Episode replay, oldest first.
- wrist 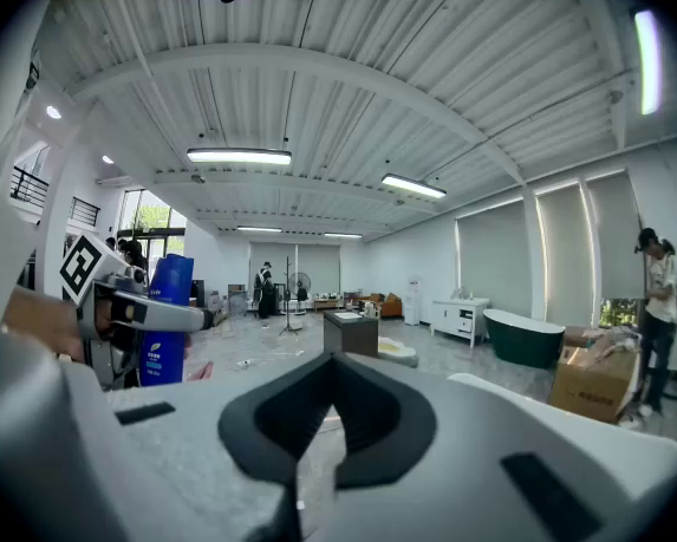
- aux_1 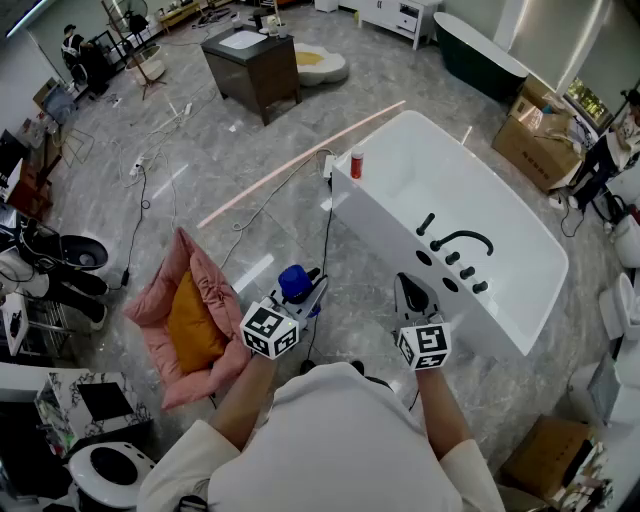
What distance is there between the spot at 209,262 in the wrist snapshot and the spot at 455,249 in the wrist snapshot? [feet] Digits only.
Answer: 23.9
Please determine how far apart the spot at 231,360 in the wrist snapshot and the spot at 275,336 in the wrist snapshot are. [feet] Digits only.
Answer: 4.5
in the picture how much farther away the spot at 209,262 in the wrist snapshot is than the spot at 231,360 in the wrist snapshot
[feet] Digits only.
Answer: 9.9
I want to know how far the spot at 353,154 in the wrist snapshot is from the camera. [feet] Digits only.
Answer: 7.1
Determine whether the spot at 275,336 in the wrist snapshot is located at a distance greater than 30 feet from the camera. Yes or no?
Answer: No
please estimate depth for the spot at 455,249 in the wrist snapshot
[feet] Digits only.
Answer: 11.8
